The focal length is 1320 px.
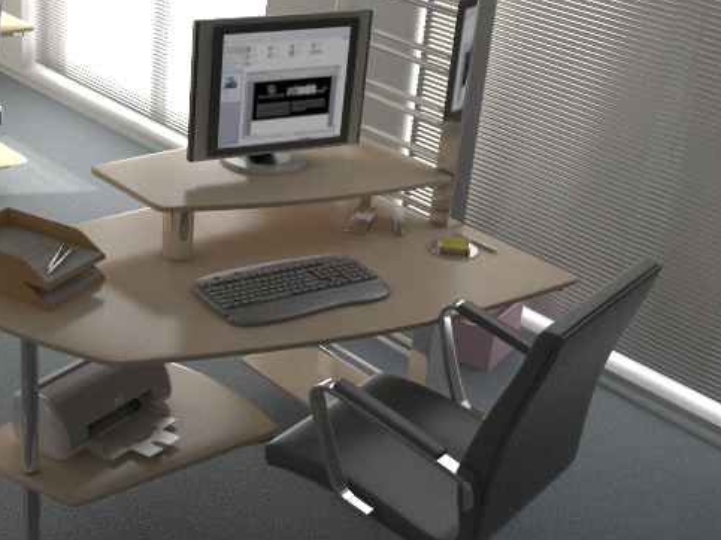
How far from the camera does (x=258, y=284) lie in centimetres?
325

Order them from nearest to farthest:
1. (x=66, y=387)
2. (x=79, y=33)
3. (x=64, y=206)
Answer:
(x=66, y=387) → (x=64, y=206) → (x=79, y=33)

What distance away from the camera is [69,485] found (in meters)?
3.20

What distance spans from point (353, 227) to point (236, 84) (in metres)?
0.54

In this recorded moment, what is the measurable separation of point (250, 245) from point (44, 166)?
271 centimetres

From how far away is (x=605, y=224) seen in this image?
455cm

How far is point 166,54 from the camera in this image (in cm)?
618

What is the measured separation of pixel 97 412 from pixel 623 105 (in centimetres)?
204

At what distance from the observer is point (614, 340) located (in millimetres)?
2931

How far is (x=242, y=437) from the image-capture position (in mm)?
3493

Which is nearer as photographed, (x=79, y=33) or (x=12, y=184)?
(x=12, y=184)

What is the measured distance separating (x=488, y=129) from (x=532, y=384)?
2387mm

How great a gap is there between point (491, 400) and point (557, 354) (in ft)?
6.25

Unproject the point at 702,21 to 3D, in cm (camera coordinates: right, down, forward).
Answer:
(102, -74, 412)

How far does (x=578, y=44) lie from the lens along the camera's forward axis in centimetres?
447

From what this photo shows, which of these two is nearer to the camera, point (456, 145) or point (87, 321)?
point (87, 321)

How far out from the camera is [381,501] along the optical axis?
2.87 meters

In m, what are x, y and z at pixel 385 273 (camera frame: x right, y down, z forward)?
(0.06, 0.01, 3.45)

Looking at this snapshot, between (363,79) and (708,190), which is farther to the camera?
(708,190)

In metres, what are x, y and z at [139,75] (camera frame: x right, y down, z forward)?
(-1.07, -0.94, 6.38)

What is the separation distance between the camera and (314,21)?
11.5 ft

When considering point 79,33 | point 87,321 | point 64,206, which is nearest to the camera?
point 87,321

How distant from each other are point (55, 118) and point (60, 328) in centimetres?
378
